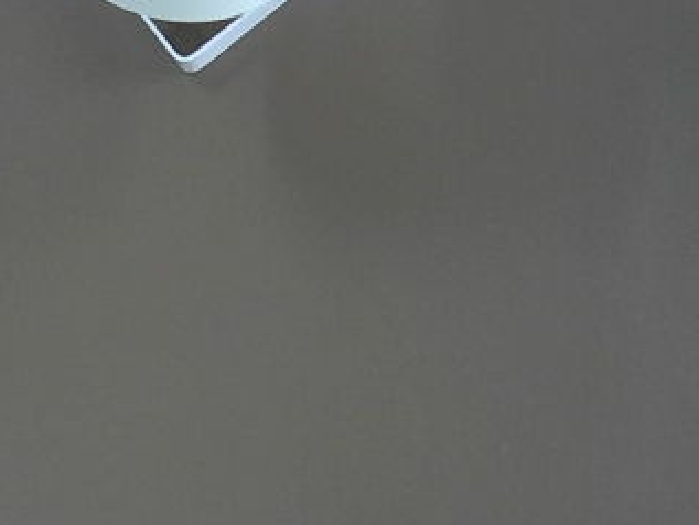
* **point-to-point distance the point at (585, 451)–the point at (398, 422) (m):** 0.060
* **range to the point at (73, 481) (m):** 0.342
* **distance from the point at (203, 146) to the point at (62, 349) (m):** 0.085
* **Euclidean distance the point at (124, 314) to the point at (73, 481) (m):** 0.060
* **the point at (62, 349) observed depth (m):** 0.346
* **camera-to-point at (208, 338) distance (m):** 0.345
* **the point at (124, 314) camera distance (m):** 0.346
